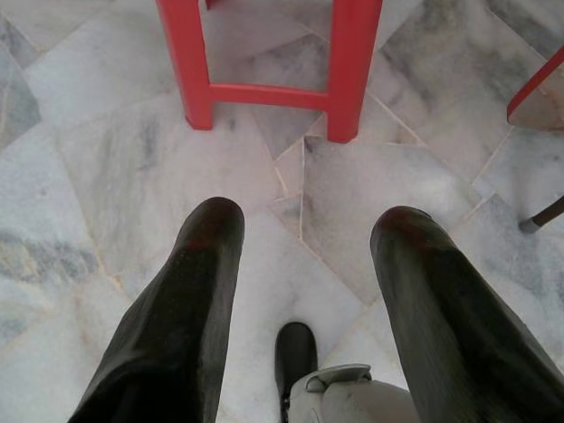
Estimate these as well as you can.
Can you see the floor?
Yes.
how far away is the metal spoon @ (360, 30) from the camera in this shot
Not visible.
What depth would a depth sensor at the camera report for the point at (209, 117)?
0.694 m.
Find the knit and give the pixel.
Not in this picture.
